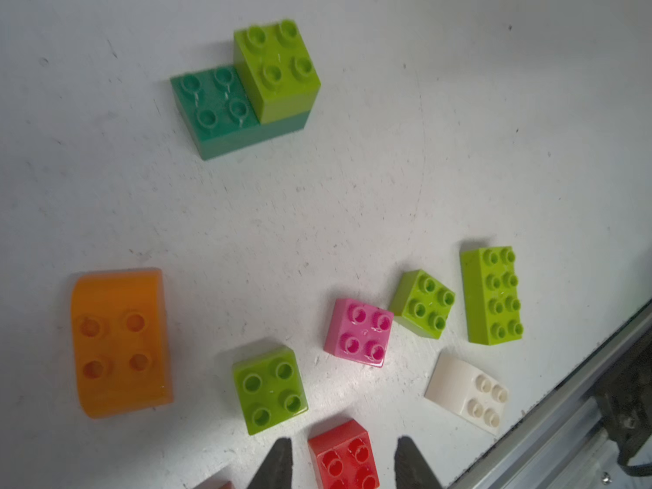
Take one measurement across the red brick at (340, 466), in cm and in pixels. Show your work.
Actual size: about 3.4 cm
Edges: (316, 473), (374, 457)
Size in the image = sqrt((374 - 316)^2 + (473 - 457)^2) = 60 px
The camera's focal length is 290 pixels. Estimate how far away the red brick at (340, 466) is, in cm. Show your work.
Distance = focal length * actual size / size in the image = 290 * 3.4 / 60 = 16.4 cm
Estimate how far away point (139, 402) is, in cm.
13.2
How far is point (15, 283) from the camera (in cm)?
13.4
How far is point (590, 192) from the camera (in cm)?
27.9
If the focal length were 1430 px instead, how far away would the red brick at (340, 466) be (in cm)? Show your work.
Distance = focal length * actual size / size in the image = 1430 * 3.4 / 60 = 81.0 cm
